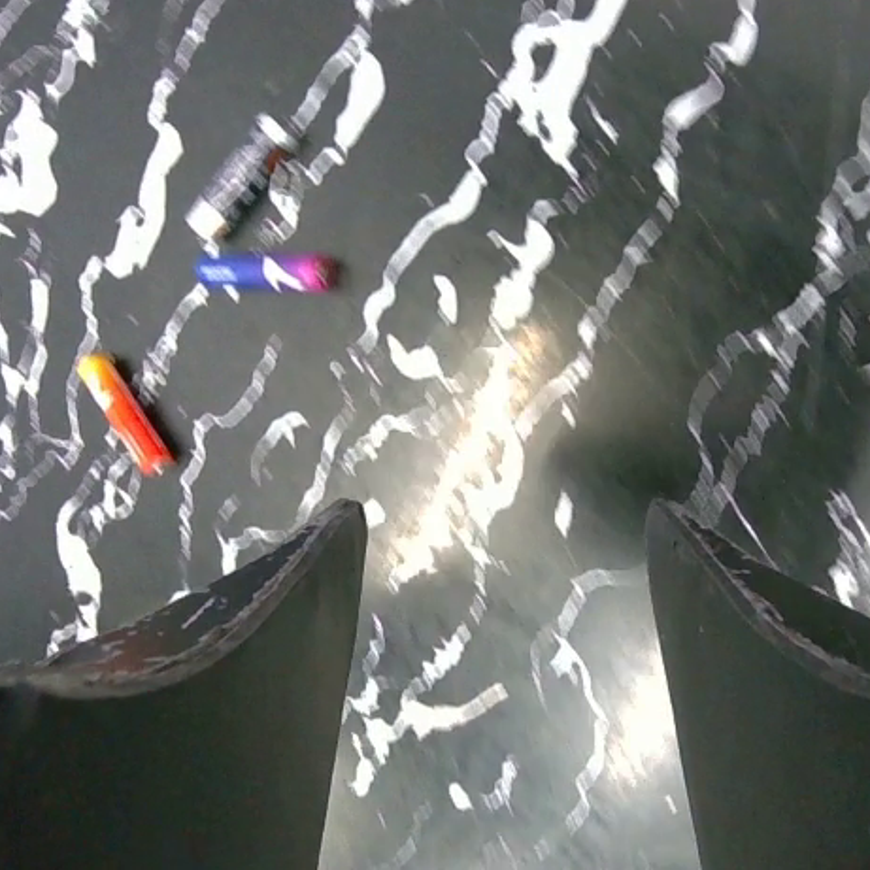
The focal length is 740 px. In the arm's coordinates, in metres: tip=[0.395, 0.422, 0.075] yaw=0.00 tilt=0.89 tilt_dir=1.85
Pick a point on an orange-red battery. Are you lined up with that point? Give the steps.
Orange-red battery: pixel (97, 368)
Where the gripper would land if lowered vertically: (579, 489)
Gap right in the image ≈ -0.159 m
Gap up in the image ≈ 0.037 m
Image right, in the arm's axes = (cos(yaw), sin(yaw)) = (cos(0.00), sin(0.00)) = (1.000, 0.000)
Image up, in the arm's axes = (-sin(yaw), cos(yaw)) = (0.000, 1.000)
Move = gap right × image right + gap up × image up = -0.159 × (1.000, 0.000) + 0.037 × (0.000, 1.000) = (-0.159, 0.037) m
Goal = tip + move = (0.395, 0.422) + (-0.159, 0.037) = (0.236, 0.459) m
Distance to move = √((-0.159)² + 0.037²) = 0.163 m
Lined up (within 0.02 m)? 0.163 ≥ 0.02, so no
